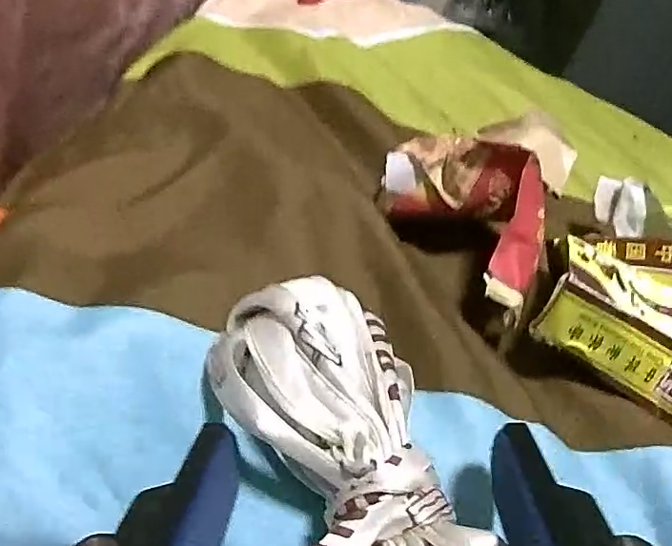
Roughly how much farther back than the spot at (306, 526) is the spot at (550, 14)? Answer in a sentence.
I'd say 108.8cm.
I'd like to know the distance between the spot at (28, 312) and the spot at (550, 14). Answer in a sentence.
It comes to 135.9cm.
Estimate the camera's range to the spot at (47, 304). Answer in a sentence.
The spot at (47, 304) sits about 12.5cm away.
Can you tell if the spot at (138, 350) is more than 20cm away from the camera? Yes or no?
no
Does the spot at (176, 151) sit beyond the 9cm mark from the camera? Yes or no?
yes
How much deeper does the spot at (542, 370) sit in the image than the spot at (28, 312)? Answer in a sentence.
It's 4.2cm deeper.
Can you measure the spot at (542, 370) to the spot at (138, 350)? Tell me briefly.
11.2cm or so.
